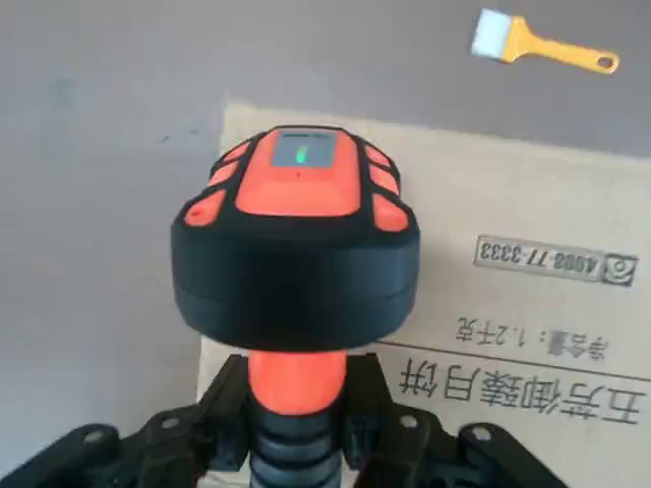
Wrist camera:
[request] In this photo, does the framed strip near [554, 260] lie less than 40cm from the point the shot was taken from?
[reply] yes
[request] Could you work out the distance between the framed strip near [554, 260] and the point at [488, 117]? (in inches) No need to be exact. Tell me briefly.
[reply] The framed strip near [554, 260] and the point at [488, 117] sit about 11in from each other.
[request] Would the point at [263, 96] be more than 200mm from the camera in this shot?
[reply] yes
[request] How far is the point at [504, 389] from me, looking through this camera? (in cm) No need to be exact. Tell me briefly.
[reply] The distance between the lens and the point at [504, 389] is 19cm.
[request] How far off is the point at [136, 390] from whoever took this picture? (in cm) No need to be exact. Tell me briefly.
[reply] The point at [136, 390] lies at roughly 46cm from the camera.
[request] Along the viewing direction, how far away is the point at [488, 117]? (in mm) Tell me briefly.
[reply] From where the picture was taken, the point at [488, 117] is about 402mm away.
